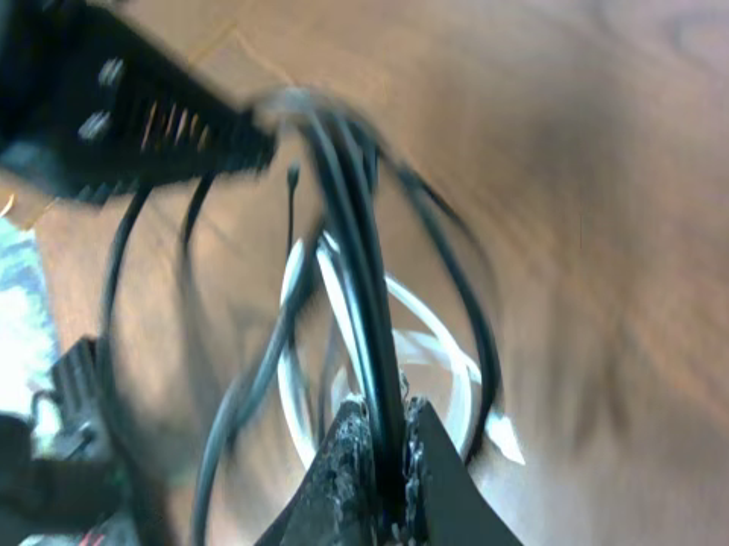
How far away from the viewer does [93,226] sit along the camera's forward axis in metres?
0.728

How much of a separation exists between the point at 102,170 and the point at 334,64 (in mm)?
505

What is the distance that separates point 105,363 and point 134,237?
0.577ft

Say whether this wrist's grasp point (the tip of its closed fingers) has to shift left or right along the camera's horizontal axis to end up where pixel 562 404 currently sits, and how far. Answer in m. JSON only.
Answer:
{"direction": "right", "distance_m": 0.132}

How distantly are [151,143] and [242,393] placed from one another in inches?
12.79

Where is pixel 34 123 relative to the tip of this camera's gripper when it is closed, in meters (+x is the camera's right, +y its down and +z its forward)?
(-0.113, -0.085, 0.072)

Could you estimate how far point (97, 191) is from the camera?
0.596ft

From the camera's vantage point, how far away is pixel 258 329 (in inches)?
19.18

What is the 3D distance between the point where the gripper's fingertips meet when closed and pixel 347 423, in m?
0.016

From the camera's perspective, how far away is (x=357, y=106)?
0.566m

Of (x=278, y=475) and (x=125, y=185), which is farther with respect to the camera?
(x=278, y=475)

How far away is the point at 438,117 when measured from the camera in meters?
0.498

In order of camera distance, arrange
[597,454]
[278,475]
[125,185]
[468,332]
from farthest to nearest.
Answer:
[278,475], [468,332], [597,454], [125,185]

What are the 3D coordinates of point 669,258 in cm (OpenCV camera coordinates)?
(21.3, -1.0, 33.6)

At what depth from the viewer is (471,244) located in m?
0.416

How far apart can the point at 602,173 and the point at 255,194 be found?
0.372m

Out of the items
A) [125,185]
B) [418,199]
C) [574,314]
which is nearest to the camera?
[125,185]

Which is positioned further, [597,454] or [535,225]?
[535,225]

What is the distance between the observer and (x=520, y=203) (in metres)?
0.411

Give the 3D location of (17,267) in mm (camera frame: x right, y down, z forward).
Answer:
(-602, -9, 865)

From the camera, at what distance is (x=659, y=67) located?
403 mm

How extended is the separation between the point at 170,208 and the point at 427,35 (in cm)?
38.8

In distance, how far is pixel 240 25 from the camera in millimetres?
793

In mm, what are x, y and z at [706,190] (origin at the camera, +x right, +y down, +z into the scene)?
(246, -59, 343)

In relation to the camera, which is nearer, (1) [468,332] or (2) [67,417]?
(1) [468,332]

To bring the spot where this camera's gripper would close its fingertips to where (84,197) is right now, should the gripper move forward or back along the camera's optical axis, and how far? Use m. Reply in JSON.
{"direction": "forward", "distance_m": 0.088}

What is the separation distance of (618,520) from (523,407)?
3.38 inches
